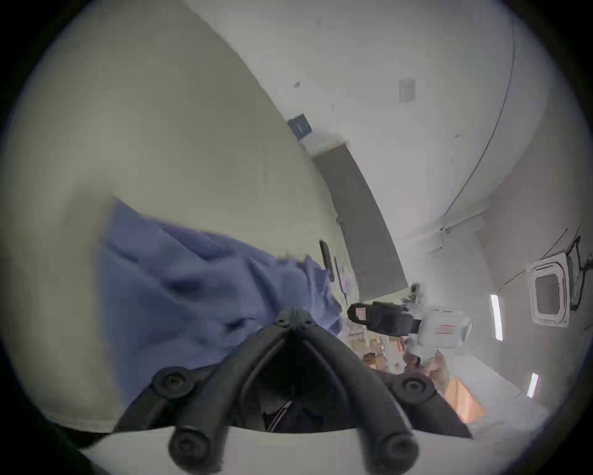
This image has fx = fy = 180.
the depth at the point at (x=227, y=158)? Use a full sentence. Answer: Seen from the camera, the point at (x=227, y=158) lies at a depth of 0.243 m.
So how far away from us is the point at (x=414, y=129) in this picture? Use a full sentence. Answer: The point at (x=414, y=129) lies at roughly 1.193 m from the camera.
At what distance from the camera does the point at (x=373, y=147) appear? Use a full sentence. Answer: The distance between the camera and the point at (x=373, y=147) comes out to 1.390 m.
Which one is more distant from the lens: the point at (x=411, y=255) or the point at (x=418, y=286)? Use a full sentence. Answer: For the point at (x=411, y=255) versus the point at (x=418, y=286), the deeper object is the point at (x=411, y=255).
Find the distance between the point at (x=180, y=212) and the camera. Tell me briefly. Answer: The camera depth at the point at (x=180, y=212) is 0.143 m.
